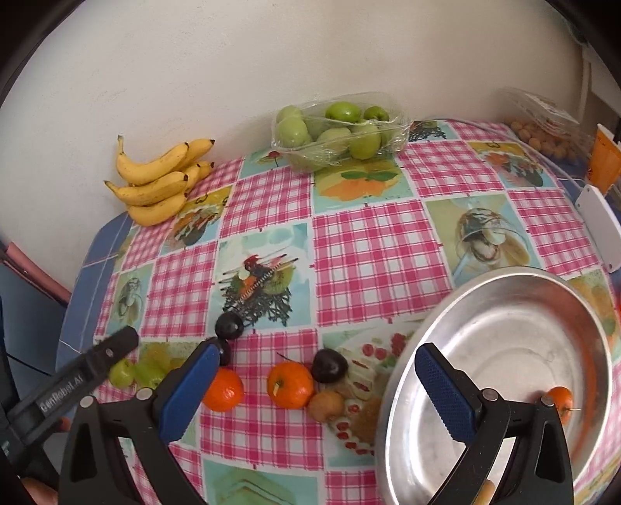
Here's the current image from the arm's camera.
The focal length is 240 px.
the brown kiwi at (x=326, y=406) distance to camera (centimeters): 15.0
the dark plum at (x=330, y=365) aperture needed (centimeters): 2.7
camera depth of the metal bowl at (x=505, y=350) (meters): 0.145
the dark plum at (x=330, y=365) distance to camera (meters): 0.167
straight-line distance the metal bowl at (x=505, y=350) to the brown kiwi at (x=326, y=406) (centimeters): 15.4
